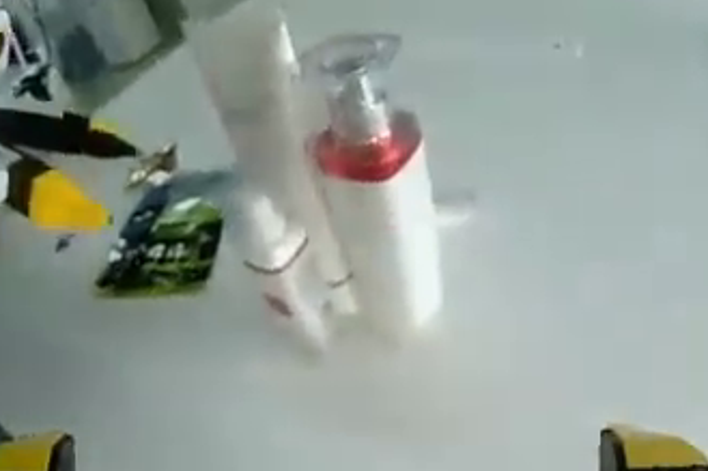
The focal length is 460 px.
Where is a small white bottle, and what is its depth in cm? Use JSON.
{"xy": [272, 244], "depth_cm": 20.5}
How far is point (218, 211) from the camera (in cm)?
39.3
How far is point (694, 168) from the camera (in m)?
0.290
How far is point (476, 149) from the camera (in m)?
0.369
